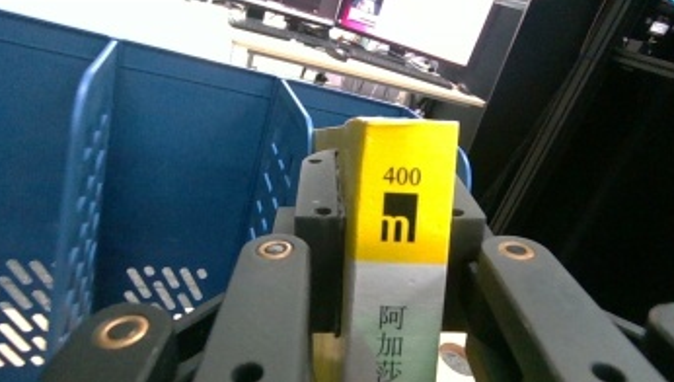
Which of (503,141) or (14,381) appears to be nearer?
(14,381)

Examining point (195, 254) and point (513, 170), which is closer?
point (195, 254)

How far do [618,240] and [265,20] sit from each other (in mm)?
1501

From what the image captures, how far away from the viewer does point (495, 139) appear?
1641mm

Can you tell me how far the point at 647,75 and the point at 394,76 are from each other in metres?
0.82

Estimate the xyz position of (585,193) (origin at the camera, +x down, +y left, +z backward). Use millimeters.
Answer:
(10, -837, -1402)

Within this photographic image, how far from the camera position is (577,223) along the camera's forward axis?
1425mm

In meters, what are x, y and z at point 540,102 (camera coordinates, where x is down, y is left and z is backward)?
(-0.320, -0.733, -1.505)

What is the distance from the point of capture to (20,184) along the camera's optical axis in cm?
22.3

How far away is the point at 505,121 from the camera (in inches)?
62.73

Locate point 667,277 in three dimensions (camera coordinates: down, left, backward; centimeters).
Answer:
(24.3, -92.7, -115.8)

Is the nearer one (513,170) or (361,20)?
(513,170)

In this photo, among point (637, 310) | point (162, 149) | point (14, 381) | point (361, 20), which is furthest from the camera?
point (361, 20)

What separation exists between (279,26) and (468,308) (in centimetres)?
181.0

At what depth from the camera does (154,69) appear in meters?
0.22

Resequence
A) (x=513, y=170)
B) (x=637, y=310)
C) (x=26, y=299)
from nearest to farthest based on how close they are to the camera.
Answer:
(x=26, y=299) → (x=637, y=310) → (x=513, y=170)

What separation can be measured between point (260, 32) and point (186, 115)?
154.1cm

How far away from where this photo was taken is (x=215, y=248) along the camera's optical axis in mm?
276

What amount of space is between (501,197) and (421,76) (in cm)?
58.2

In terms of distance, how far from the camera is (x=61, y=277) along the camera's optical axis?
0.15m

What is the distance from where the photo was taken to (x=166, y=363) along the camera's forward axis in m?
0.06

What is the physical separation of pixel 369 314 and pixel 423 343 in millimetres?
12

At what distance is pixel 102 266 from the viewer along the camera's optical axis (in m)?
0.26
